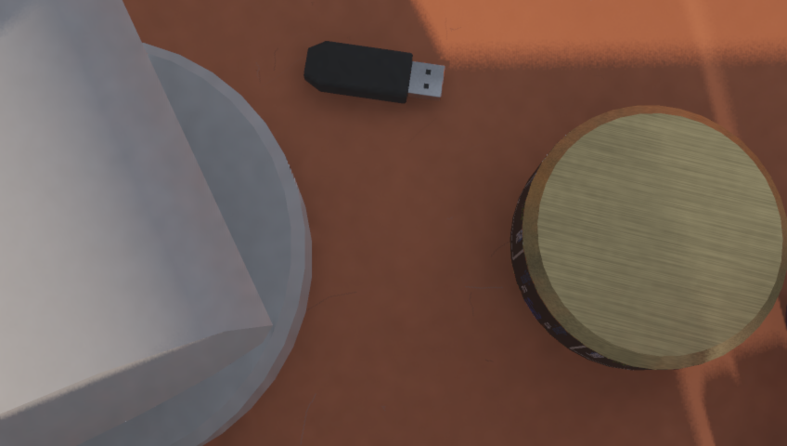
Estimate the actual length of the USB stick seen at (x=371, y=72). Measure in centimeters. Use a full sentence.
In real life, the USB stick seen at (x=371, y=72) is about 4.9 centimeters long.
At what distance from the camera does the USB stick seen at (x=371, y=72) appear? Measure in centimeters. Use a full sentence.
From where the picture was taken, the USB stick seen at (x=371, y=72) is about 30.0 centimeters away.
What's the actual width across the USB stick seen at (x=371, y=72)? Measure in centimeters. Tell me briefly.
The USB stick seen at (x=371, y=72) is roughly 1.8 centimeters across.
